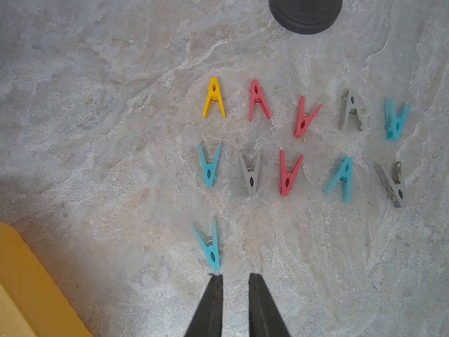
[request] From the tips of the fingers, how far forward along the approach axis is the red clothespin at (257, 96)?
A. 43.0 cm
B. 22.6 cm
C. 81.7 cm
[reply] B.
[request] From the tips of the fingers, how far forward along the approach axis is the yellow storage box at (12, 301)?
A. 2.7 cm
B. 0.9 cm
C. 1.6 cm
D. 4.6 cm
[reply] D.
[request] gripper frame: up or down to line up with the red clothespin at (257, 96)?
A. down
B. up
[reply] B.
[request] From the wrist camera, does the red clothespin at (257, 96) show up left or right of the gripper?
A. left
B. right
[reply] B.
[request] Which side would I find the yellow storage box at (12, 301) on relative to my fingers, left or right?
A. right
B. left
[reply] B.
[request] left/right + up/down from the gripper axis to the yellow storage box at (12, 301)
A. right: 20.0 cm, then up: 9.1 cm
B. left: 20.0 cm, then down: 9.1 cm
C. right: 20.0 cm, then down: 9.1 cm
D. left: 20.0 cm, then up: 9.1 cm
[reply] B.
